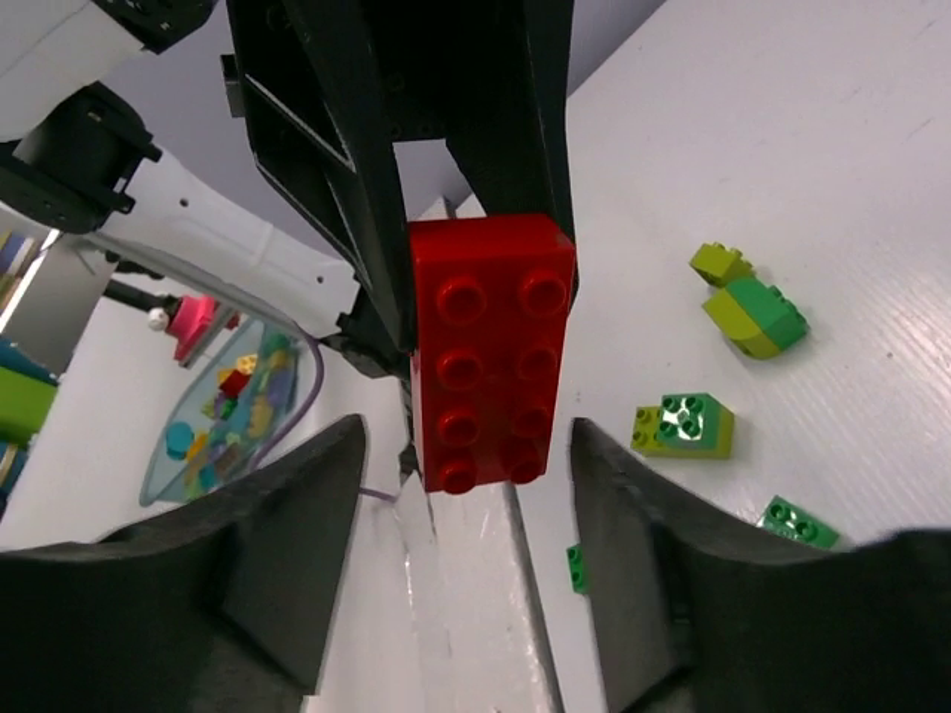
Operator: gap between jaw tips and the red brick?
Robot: 1.4 in.
